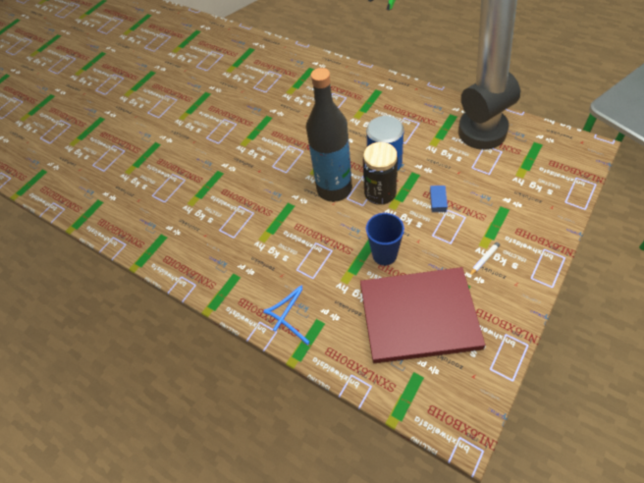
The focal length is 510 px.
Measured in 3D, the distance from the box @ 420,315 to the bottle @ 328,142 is 34.3 cm.
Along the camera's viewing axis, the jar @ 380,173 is 95.9 cm out.
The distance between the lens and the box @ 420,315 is 89.1 cm.
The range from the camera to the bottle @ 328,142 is 91.3 cm.
